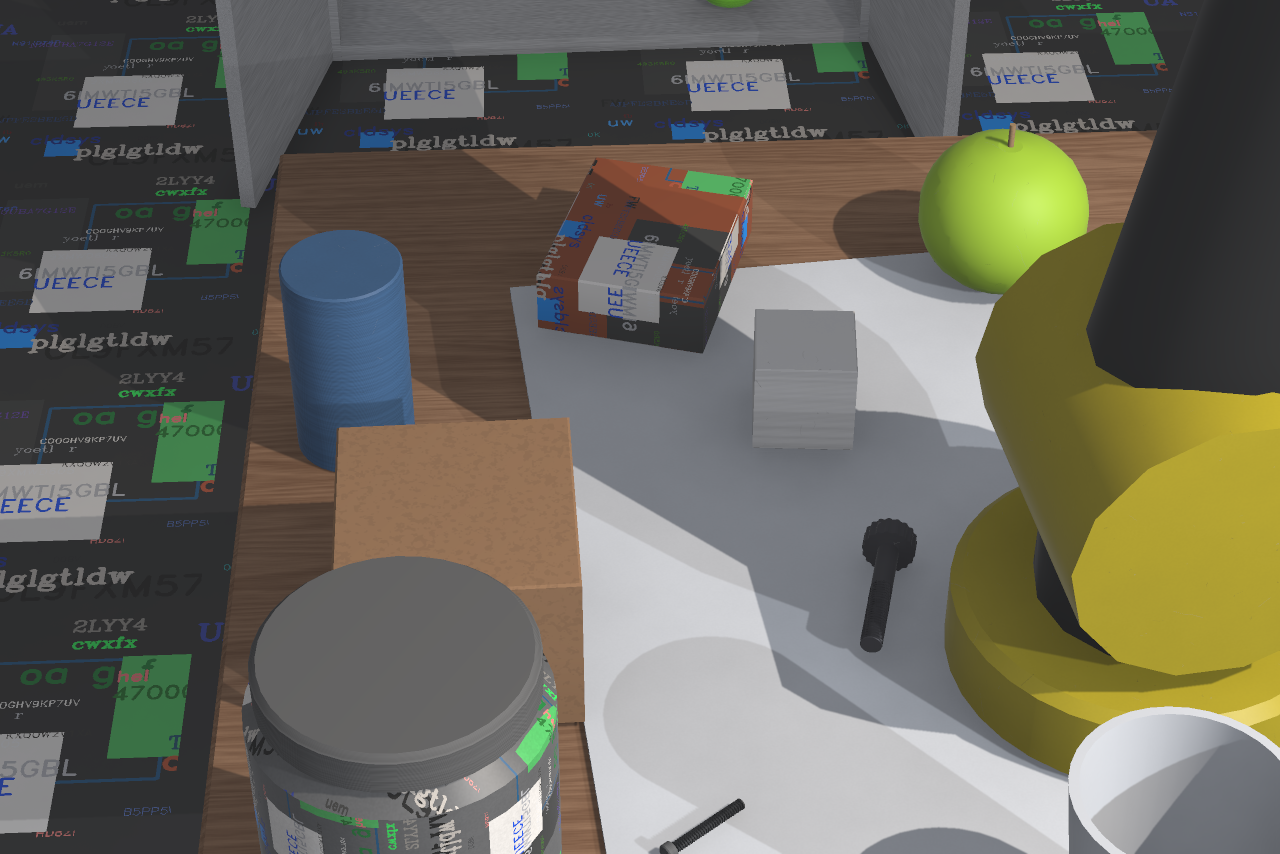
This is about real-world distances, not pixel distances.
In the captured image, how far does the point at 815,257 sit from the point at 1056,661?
289mm

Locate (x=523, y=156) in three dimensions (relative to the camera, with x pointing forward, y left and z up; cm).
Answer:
(110.5, 5.2, 12.2)

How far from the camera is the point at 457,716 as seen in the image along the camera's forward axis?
0.658 metres

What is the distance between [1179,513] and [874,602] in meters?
0.150

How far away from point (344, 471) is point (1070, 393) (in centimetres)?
24.6

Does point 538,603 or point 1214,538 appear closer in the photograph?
point 1214,538

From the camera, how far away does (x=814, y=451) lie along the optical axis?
94.1cm

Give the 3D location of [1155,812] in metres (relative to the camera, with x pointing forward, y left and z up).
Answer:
(0.737, -0.155, -0.116)

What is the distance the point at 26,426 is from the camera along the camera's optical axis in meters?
2.053

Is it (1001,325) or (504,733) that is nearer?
(504,733)

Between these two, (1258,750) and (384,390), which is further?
(384,390)

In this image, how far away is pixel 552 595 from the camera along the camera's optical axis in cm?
79.2

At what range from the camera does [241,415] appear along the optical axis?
6.772 feet

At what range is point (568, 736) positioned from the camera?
82.9 cm

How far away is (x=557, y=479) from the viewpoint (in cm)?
83.0

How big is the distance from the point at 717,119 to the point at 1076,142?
1.325 m

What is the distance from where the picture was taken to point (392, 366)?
0.912 meters
